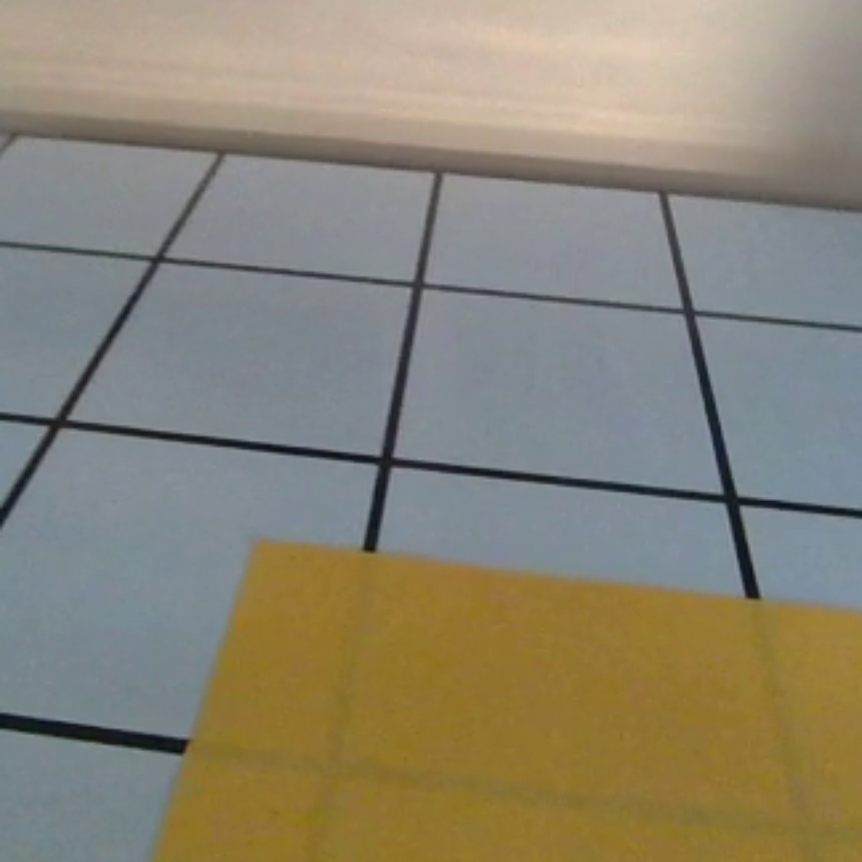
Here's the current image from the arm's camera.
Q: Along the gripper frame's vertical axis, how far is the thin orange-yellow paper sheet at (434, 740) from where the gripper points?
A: down by 118 mm
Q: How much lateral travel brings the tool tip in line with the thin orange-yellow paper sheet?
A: right by 8 mm
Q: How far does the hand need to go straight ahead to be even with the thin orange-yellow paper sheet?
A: 94 mm
